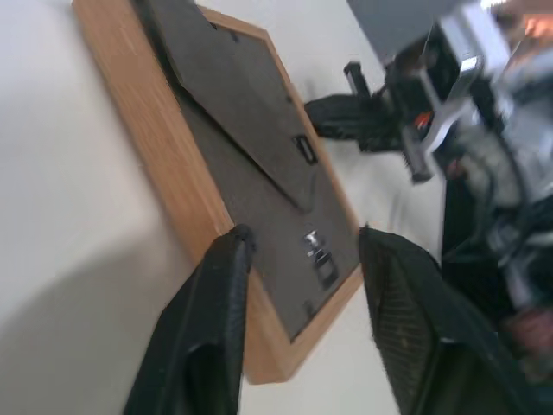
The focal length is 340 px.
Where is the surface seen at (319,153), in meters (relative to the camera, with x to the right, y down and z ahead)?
(0.028, -0.037, 0.225)

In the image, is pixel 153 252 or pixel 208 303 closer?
pixel 208 303

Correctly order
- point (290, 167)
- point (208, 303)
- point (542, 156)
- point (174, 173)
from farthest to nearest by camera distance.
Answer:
point (542, 156) → point (290, 167) → point (174, 173) → point (208, 303)

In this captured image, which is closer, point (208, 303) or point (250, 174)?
point (208, 303)

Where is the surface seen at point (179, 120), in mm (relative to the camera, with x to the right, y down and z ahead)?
(-37, -33, 129)

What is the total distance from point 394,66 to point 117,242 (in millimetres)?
220

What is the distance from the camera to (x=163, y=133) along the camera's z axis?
128 mm

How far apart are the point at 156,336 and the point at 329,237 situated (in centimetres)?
13.5

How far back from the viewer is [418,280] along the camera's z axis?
0.225 ft

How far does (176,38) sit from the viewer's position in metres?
0.14

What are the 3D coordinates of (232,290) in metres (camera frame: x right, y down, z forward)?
(-0.009, 0.017, 0.070)

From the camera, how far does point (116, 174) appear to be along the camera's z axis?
137mm

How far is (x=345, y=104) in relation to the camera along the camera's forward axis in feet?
0.85

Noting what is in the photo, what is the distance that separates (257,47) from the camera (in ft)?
0.71

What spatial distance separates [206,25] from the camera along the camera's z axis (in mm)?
167

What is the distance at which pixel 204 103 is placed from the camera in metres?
0.14

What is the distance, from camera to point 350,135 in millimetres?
260

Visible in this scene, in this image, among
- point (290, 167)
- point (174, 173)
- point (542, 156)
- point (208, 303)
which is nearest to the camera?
point (208, 303)

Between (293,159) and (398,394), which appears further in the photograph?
(293,159)

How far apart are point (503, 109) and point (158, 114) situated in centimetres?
19.5

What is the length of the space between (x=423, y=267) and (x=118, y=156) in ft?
0.41

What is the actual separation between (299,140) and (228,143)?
0.07m

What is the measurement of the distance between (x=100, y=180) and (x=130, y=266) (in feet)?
0.12
